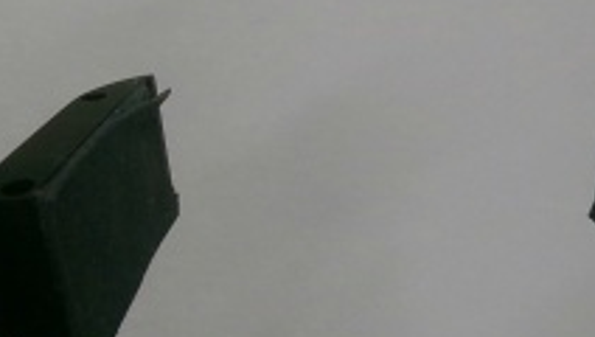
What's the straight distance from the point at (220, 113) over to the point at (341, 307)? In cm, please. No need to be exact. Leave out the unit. 8
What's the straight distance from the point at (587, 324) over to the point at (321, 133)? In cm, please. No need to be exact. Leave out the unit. 11
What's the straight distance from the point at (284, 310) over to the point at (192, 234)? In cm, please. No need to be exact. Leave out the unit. 4
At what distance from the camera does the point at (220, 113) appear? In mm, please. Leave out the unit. 214
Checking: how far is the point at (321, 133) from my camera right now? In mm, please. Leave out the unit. 217
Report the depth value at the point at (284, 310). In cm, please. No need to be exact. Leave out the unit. 19
